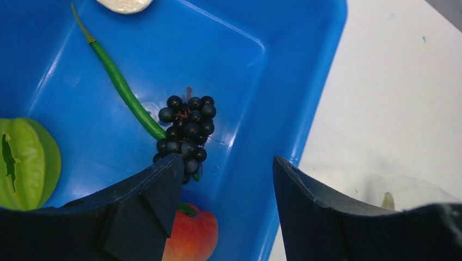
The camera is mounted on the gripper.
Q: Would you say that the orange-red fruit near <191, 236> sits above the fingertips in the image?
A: no
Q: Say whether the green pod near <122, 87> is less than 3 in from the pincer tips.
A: no
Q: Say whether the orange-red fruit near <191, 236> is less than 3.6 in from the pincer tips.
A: no
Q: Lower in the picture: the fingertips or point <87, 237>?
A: point <87, 237>
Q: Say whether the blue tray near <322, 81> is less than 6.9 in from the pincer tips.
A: yes
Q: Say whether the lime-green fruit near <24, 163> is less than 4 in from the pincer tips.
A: no
